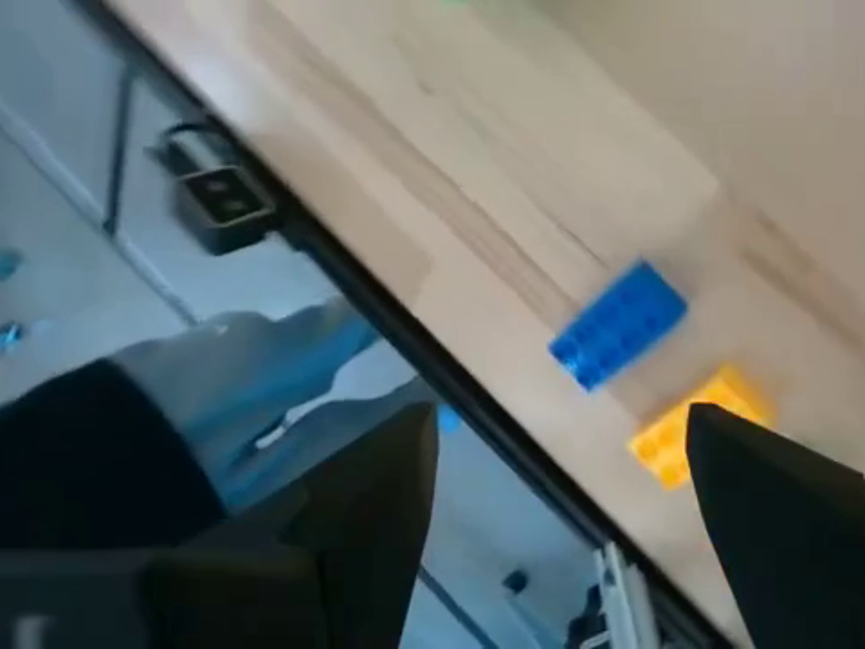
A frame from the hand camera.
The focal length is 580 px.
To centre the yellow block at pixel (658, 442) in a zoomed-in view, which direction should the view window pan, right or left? right
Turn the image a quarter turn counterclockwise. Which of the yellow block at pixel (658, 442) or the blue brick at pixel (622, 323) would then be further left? the blue brick
